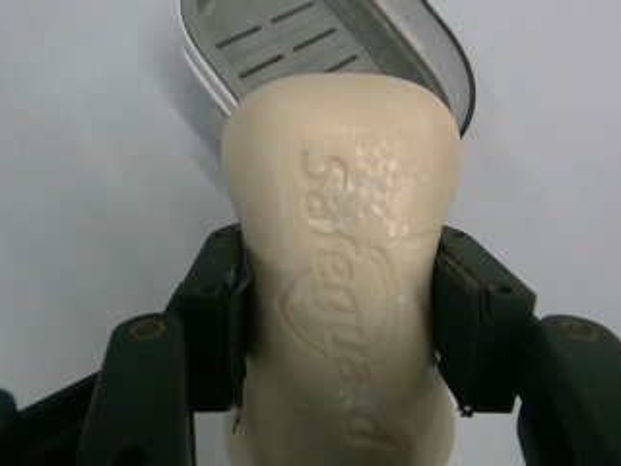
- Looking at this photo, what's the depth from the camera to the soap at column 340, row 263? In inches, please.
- Somewhere near 3.1 in.
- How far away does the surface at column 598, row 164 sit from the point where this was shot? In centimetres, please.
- 22.9 cm.
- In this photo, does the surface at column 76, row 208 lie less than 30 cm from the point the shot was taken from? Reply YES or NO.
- YES
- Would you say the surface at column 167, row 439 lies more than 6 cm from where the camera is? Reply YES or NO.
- NO
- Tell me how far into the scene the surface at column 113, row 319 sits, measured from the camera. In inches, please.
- The surface at column 113, row 319 sits about 7.7 in away.
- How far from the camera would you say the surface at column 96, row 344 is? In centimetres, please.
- Maybe 19.4 cm.
